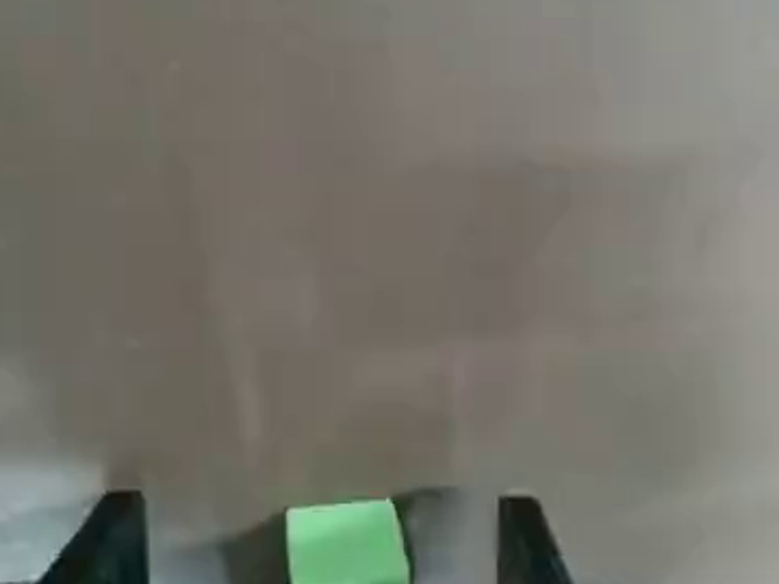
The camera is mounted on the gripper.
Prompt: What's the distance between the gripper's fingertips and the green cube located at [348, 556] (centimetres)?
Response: 1.6

